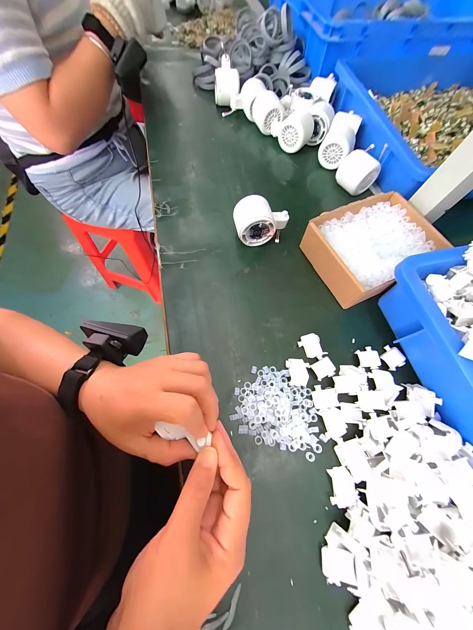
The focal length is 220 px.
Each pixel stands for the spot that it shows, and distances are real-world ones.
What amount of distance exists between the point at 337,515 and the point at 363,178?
48.7cm

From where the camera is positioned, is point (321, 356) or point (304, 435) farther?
point (321, 356)

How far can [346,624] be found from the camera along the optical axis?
7.63 inches

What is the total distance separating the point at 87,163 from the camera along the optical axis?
544 mm

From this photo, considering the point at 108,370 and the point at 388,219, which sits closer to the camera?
the point at 108,370

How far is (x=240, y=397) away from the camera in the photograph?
263 millimetres

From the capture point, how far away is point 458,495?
0.651ft

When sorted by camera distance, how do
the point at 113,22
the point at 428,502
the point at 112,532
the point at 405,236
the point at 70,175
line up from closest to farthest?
the point at 428,502 → the point at 112,532 → the point at 405,236 → the point at 113,22 → the point at 70,175

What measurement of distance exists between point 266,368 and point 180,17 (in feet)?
3.68

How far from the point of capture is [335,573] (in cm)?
20.2

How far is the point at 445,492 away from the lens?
0.656ft

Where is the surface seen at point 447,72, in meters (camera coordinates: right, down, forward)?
(0.523, -0.601, 0.539)

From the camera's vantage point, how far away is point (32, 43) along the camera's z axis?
1.091 feet

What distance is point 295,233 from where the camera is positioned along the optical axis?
37.5cm

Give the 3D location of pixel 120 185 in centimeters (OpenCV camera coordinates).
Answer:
(-31.6, -35.2, 59.0)

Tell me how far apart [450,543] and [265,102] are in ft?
2.31

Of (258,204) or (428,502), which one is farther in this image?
(258,204)

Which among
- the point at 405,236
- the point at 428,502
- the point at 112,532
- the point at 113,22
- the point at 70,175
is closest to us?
the point at 428,502

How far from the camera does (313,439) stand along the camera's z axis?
0.25 meters

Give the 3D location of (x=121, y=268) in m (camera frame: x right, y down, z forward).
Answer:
(-0.571, -0.231, 1.076)

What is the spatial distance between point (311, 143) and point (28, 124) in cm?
52.8

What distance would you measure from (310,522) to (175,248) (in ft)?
1.24

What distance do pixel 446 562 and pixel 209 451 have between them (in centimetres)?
22.0
